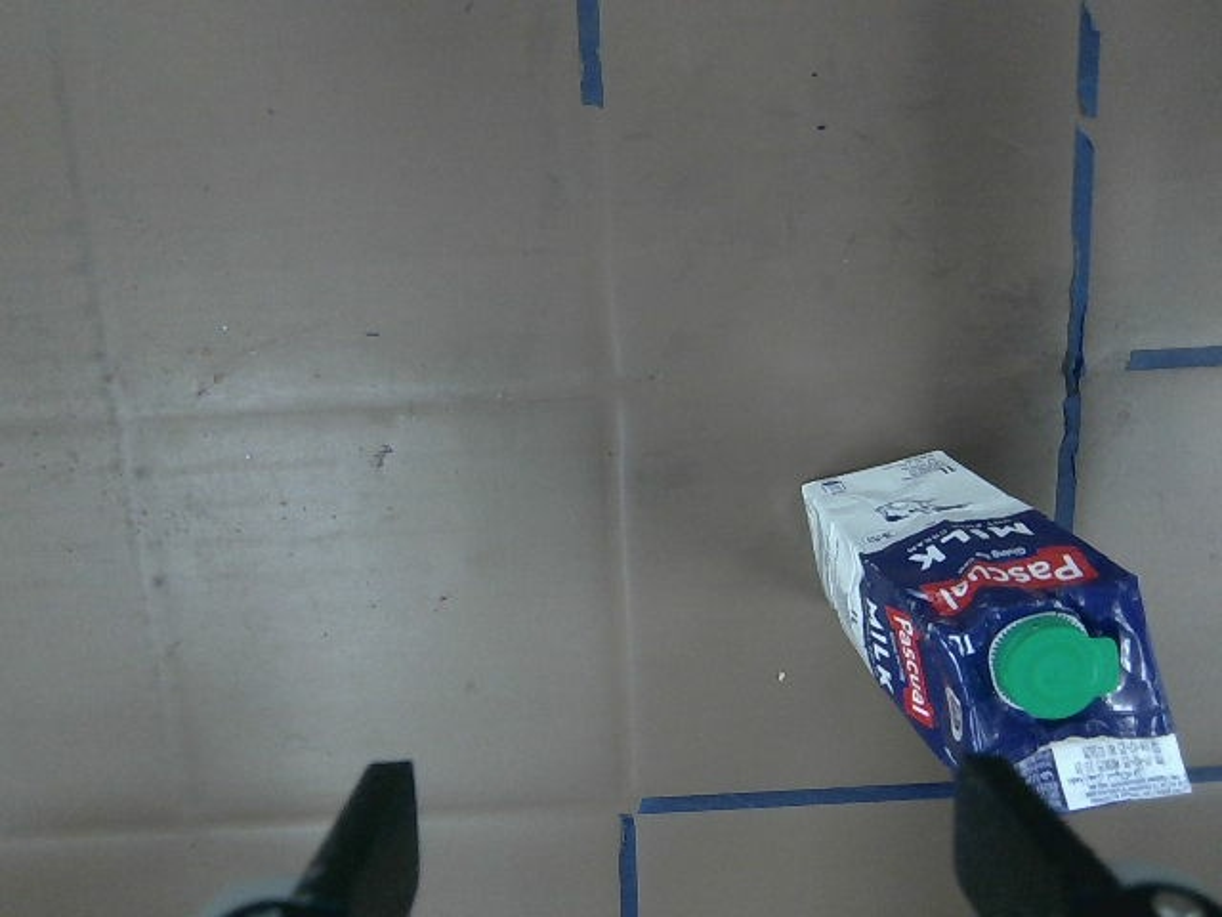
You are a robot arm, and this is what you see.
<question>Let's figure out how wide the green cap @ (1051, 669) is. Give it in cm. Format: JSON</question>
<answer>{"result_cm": 3.9}</answer>
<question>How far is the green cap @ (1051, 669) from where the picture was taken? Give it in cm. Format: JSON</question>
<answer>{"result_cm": 27.7}</answer>
